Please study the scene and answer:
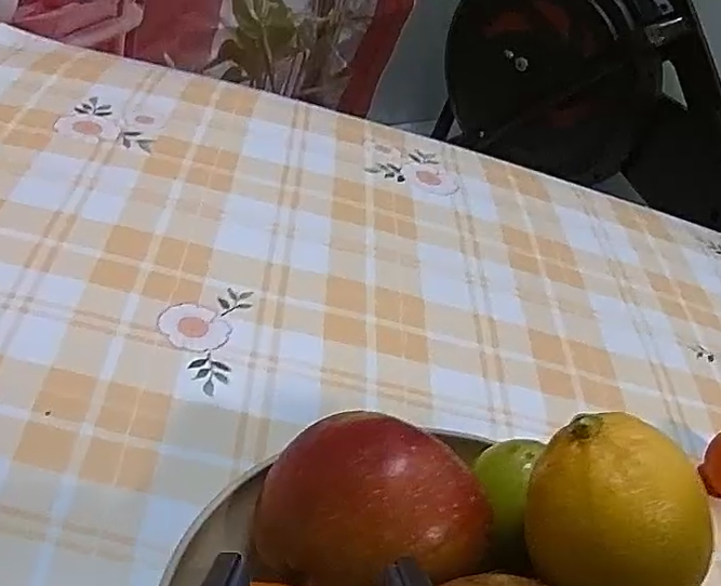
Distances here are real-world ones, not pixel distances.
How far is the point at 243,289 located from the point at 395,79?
1.418 meters

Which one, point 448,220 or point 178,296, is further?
point 448,220

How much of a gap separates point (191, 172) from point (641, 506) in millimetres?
315

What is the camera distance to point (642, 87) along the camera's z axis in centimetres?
135.0

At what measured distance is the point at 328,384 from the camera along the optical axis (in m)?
0.329

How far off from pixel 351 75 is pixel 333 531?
973mm

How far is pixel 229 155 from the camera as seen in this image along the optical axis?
1.519ft

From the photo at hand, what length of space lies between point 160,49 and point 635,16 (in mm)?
886

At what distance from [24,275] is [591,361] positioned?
10.90 inches

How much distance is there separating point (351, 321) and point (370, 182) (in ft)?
0.464

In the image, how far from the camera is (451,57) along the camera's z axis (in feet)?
5.378

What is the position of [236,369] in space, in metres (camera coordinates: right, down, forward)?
(-0.050, 0.030, 0.321)

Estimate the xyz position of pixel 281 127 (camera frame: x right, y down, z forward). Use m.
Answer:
(-0.050, -0.108, 0.515)

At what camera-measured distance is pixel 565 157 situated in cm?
151.1

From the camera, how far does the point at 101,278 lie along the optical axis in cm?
33.9

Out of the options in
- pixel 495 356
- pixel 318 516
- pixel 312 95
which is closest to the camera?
pixel 318 516

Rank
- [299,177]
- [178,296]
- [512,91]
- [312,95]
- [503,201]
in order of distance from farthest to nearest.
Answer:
[512,91] > [312,95] > [503,201] > [299,177] > [178,296]

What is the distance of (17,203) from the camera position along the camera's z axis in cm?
36.5

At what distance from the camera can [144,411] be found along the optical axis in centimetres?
28.7

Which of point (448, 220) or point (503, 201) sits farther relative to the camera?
point (503, 201)

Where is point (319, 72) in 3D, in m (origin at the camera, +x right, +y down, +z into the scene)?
(-0.052, -0.291, 1.039)

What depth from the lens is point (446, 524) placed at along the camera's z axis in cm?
21.1

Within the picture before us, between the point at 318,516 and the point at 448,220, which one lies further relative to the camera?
the point at 448,220
